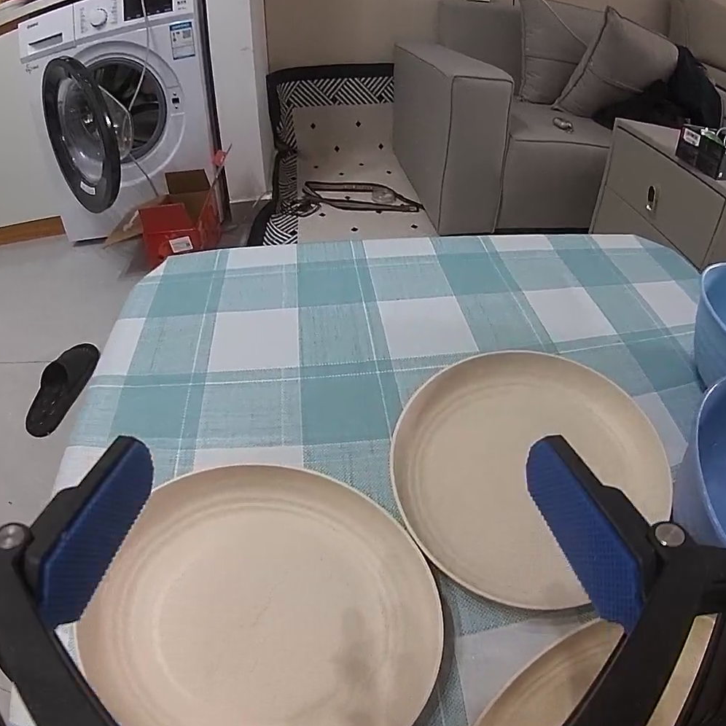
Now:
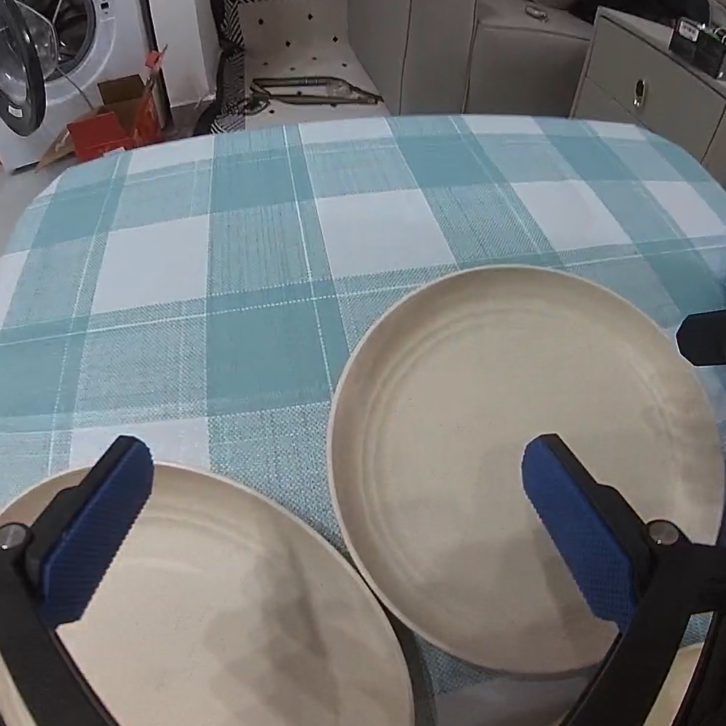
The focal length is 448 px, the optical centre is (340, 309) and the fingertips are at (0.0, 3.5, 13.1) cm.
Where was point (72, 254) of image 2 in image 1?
[186, 326]
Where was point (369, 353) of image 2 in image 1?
[417, 407]
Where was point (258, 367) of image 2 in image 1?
[339, 414]
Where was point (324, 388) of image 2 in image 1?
[385, 430]
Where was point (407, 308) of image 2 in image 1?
[443, 378]
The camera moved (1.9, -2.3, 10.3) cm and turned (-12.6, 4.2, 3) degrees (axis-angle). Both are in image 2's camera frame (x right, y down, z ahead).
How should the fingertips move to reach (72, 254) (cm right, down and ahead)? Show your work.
Match in image 1: (186, 326)
Lens distortion: too large to triangulate
Estimated depth ≈ 27.3 cm
Right of the camera ≈ -18.8 cm
Down from the camera ≈ -3.9 cm
Offset = (right, down, depth) - fingertips = (-18.8, -3.9, 27.3) - (0.0, 3.5, 13.1) = (-18.8, -7.4, 14.2) cm
Is that point where the fingertips would close? no
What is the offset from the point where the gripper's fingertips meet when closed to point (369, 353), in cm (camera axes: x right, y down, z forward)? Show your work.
Match in image 1: (417, 407)
Lens distortion: too large to triangulate
Estimated depth ≈ 20.0 cm
Right of the camera = (x - centre x) * depth / focal length = (369 - 340) * 20.0 / 448 = 1.3 cm
Down from the camera = (y - centre y) * depth / focal length = (353 - 309) * 20.0 / 448 = 2.0 cm
Offset = (right, down, depth) - fingertips = (1.3, 2.0, 20.0) - (0.0, 3.5, 13.1) = (1.3, -1.5, 6.9) cm
Is that point where the fingertips would close? no
